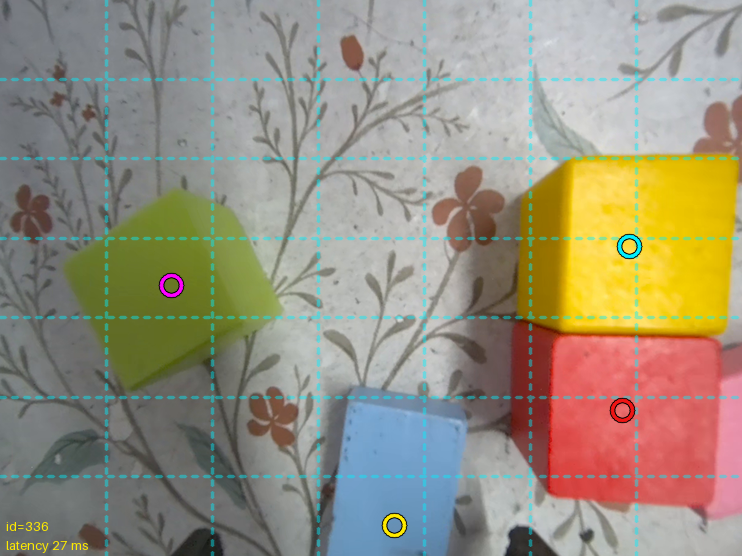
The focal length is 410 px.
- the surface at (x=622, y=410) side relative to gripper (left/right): Right.
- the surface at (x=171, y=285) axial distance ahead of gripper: 1.7 centimeters.
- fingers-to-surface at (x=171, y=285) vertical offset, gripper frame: 5.5 centimeters up.
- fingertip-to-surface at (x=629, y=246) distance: 8.2 centimeters.
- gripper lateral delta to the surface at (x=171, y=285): 4.2 centimeters left.
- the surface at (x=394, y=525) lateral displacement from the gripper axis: 0.5 centimeters right.
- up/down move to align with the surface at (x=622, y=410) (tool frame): 3.6 centimeters up.
